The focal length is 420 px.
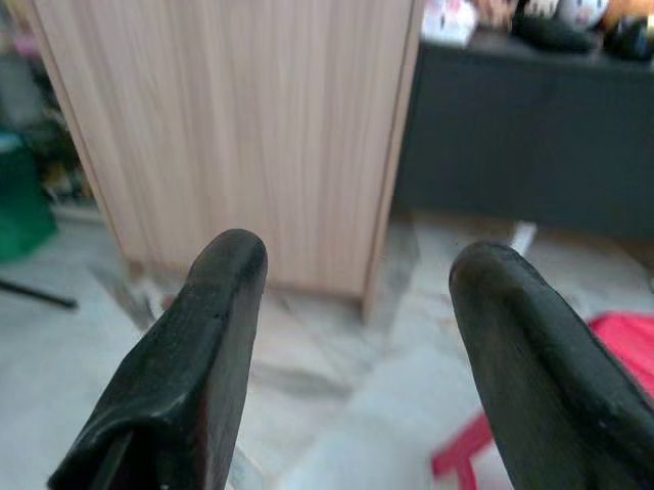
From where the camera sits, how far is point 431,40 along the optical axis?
2.438ft

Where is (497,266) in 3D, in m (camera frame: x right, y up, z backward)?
(0.036, -0.005, -0.089)

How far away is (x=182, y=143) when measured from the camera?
0.74 metres

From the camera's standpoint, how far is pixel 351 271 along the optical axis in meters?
0.88

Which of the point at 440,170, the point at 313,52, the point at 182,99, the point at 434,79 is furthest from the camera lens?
the point at 440,170

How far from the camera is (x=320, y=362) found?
2.909 feet

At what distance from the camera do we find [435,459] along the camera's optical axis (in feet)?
2.40

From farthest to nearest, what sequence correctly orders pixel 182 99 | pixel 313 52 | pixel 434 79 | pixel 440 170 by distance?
1. pixel 440 170
2. pixel 434 79
3. pixel 182 99
4. pixel 313 52

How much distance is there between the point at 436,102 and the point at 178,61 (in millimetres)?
472

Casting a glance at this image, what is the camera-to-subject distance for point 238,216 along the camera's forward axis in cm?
83.3

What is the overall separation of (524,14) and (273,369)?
0.91 meters

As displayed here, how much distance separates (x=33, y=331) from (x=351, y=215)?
736 millimetres

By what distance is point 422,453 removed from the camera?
754 millimetres

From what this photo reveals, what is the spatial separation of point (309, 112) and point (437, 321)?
1.949 feet

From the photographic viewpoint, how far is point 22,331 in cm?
89.2

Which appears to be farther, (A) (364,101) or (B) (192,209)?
(B) (192,209)

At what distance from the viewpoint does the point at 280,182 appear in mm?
768

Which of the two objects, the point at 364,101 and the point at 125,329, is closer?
the point at 364,101

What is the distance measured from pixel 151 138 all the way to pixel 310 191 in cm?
30.1

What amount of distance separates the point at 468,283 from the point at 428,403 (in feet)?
2.68

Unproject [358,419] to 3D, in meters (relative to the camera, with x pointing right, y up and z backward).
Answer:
(0.054, -0.342, -0.796)

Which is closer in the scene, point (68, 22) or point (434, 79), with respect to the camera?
point (68, 22)

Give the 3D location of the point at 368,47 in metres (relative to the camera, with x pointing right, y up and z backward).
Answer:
(0.055, 0.282, -0.597)
